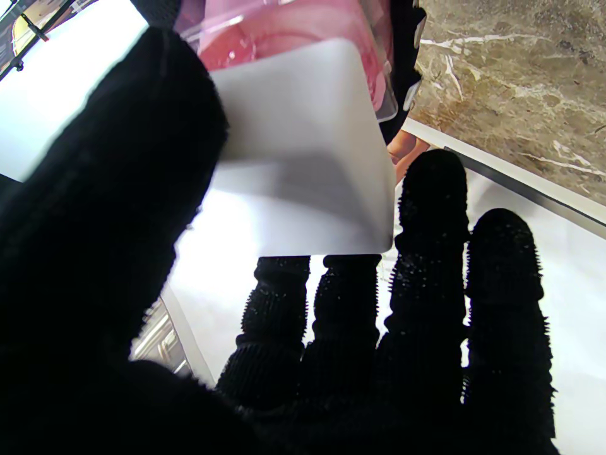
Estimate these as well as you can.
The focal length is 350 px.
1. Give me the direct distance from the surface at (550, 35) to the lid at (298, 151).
312 millimeters
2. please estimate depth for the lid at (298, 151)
73 millimeters
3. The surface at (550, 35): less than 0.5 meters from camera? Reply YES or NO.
YES
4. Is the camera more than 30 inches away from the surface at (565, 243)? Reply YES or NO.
NO
